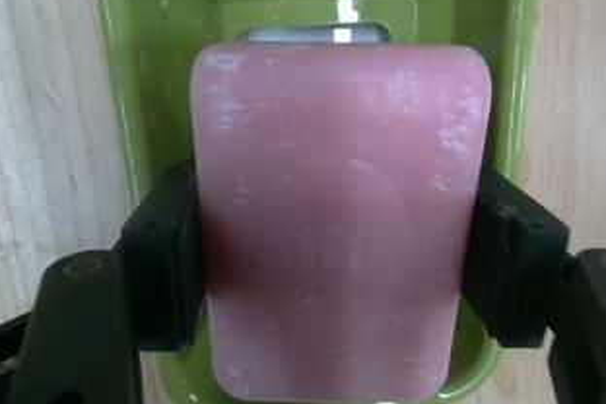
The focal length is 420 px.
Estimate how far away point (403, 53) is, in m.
0.063
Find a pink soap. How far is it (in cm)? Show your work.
Location: (340, 127)
Opposite edges: (202, 222), (469, 222)
Span in the image = 469 - 202 = 267 px
Actual span ≈ 4.4 cm
Distance = focal length · actual span / span in the image = 420 · 4.4 / 267 = 6.9 cm
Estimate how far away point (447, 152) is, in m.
0.064
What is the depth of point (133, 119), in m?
0.089
